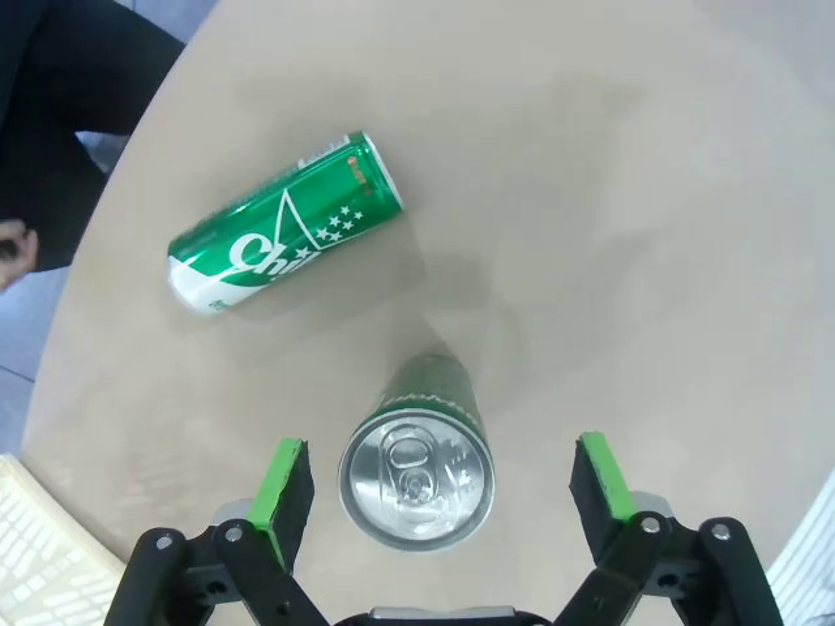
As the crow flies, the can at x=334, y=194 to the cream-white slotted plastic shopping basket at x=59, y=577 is 349mm.
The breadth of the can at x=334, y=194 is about 48mm.
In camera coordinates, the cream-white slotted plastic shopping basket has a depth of 248mm.
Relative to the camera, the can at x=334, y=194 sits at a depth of 230mm.
